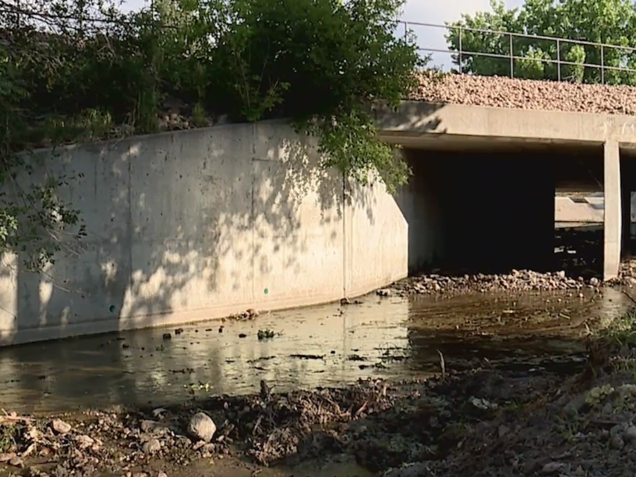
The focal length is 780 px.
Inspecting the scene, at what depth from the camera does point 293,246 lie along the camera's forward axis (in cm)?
1194

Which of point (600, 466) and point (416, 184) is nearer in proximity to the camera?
point (600, 466)

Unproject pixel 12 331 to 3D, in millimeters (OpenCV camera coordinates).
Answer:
(-3553, 1080, 9042)

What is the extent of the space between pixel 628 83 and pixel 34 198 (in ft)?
93.2

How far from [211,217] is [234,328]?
1635mm

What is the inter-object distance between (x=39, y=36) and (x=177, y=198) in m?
2.64

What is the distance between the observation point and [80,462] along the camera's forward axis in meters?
5.11

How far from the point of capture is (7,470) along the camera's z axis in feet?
16.5

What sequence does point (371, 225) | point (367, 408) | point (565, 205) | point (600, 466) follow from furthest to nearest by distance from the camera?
point (565, 205) → point (371, 225) → point (367, 408) → point (600, 466)

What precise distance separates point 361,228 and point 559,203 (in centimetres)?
3423

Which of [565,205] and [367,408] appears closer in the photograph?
[367,408]

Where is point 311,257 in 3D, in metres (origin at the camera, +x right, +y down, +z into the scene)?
(-0.11, 0.30, 12.26)

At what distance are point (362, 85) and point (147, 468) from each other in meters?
8.35

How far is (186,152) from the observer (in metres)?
10.6

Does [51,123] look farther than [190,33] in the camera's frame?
No

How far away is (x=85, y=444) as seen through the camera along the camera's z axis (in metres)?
5.39

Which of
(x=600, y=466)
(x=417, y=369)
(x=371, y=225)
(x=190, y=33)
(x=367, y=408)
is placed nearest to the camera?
(x=600, y=466)

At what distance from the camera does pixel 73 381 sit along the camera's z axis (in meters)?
7.38

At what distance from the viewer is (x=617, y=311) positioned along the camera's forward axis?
11787mm

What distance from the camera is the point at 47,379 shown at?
7484 mm

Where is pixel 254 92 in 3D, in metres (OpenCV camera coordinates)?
(-0.92, -2.10, 11.22)

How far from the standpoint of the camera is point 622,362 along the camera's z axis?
5.23 metres

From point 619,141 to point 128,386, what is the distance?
38.4 ft
